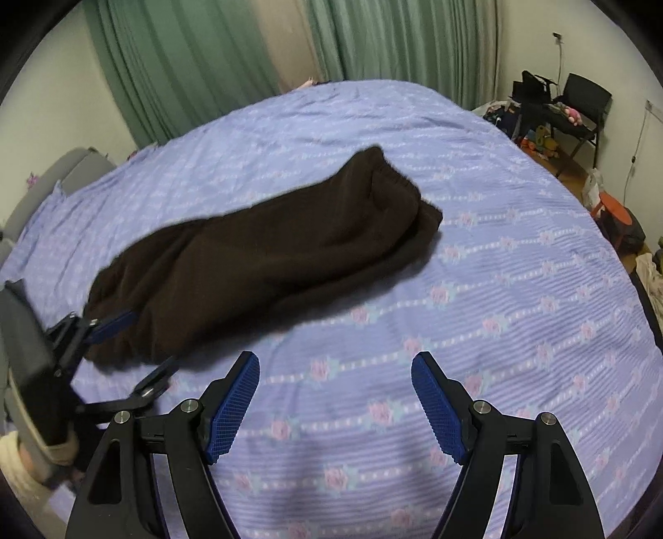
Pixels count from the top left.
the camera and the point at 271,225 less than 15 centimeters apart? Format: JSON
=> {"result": false}
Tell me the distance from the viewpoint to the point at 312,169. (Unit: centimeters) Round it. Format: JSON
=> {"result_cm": 41}
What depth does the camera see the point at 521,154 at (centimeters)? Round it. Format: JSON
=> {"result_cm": 43}
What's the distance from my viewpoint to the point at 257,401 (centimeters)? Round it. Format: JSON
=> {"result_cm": 21}
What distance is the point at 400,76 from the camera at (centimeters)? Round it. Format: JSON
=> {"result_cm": 142}
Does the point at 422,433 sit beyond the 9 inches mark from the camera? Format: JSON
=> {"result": false}
